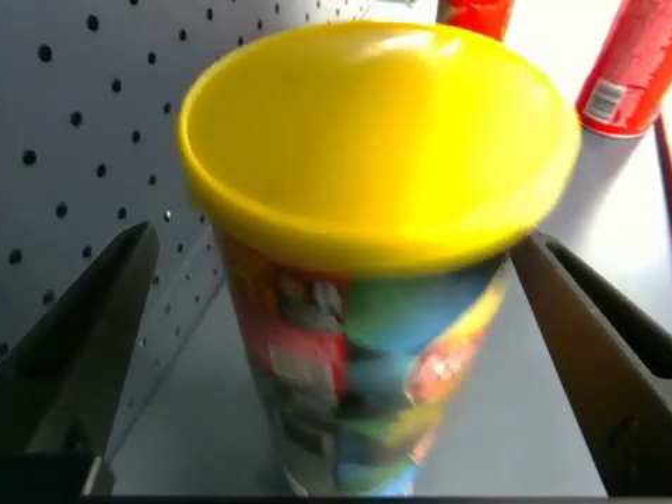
From where the camera is, is point x=549, y=384 the more distant one compared to point x=665, y=249?
=> no
Which object, point x=126, y=192 or point x=599, y=87, has more distance to the camera?
=> Looks like point x=599, y=87.
Now find how far point x=599, y=87 is from point x=623, y=114. (Unit: metres) A rough figure will do.
=> About 0.03 m apart.
How much more distant than point x=144, y=179 is point x=609, y=209 in metres? A rough figure will do.
=> Something like 0.15 m.
So how far is point x=665, y=249 from point x=609, y=209 in metres? A rough figure will do.
=> My estimate is 0.05 m.
Work out how far point x=623, y=114 is from the camera's viewpoint. (Unit: metres) A rough figure will do.
=> Its depth is about 0.41 m.
